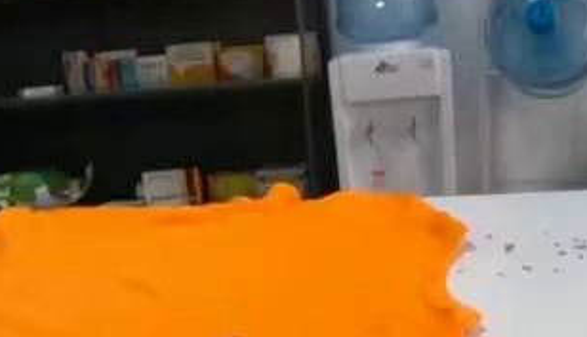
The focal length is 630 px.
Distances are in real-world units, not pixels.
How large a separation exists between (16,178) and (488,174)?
141.5cm

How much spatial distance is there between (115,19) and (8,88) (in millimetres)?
448

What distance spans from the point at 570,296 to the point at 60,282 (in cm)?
34.8

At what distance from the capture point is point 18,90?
6.787 ft

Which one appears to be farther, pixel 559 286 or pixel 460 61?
pixel 460 61

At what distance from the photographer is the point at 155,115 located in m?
2.043

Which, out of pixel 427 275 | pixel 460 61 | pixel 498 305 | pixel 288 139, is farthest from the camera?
pixel 288 139

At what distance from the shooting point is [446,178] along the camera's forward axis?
5.191ft

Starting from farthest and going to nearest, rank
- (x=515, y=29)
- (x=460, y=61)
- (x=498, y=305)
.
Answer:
1. (x=460, y=61)
2. (x=515, y=29)
3. (x=498, y=305)

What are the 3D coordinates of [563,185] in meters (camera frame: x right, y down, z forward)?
(0.821, 0.052, 1.846)

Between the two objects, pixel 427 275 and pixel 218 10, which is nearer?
pixel 427 275

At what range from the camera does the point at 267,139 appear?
6.506 feet

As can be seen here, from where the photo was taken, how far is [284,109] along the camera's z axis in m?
1.948

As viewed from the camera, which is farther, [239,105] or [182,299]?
[239,105]

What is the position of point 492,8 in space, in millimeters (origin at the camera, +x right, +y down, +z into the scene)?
(464, -370, 1442)

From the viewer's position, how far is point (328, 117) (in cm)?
186.4

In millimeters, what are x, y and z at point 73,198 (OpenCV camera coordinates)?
(-675, 96, 1966)

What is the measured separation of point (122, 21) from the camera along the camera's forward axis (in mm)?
1932

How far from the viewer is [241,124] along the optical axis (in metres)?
1.993

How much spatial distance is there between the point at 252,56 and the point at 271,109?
0.233 meters

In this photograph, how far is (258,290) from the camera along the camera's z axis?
1.356 feet

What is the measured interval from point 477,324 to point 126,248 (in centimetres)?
28.9

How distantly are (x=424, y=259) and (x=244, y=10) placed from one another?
1539 mm
